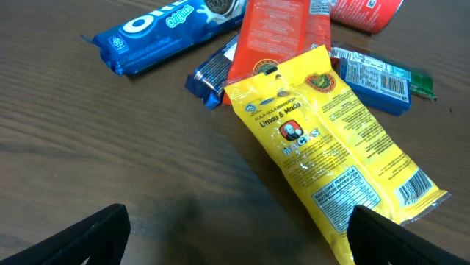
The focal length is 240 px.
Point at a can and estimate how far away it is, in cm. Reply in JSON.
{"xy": [368, 15], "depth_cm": 27.4}
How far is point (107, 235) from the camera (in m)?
0.08
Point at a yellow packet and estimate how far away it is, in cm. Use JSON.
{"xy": [346, 168], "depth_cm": 17.7}
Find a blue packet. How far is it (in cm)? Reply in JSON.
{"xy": [144, 40], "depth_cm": 20.6}
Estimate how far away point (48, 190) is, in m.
0.17
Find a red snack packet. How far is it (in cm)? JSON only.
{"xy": [286, 24], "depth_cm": 23.0}
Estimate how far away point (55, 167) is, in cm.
17.7
